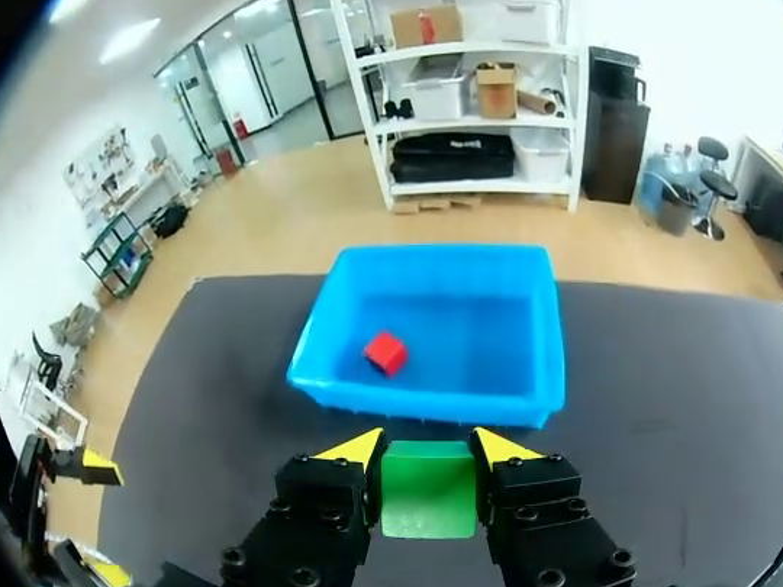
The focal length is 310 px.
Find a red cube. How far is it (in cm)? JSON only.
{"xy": [386, 351], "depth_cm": 29.0}
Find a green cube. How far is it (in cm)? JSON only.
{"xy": [428, 477], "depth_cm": 9.4}
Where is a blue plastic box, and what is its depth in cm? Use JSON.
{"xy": [473, 310], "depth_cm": 34.3}
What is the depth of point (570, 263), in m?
1.332
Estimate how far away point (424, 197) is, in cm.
172.5
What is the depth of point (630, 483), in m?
0.208
